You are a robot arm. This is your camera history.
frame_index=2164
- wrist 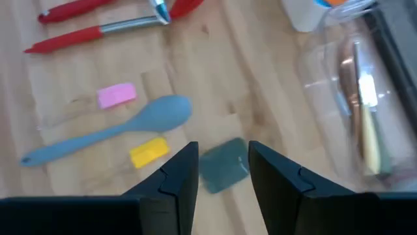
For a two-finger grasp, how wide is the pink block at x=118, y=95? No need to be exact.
Close to 32 millimeters.
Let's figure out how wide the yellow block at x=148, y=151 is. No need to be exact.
Best guess: 31 millimeters.
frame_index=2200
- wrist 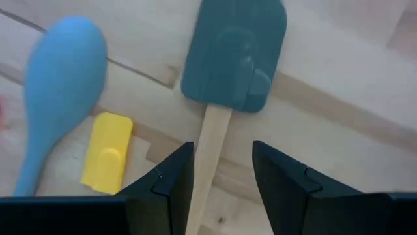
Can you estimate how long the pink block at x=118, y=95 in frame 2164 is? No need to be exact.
It's about 62 millimeters long.
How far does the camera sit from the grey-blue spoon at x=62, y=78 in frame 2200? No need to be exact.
The grey-blue spoon at x=62, y=78 in frame 2200 sits about 152 millimeters away.
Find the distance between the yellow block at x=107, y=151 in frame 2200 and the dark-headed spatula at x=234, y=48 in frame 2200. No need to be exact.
Around 117 millimeters.
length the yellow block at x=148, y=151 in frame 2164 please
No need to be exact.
It's 60 millimeters long.
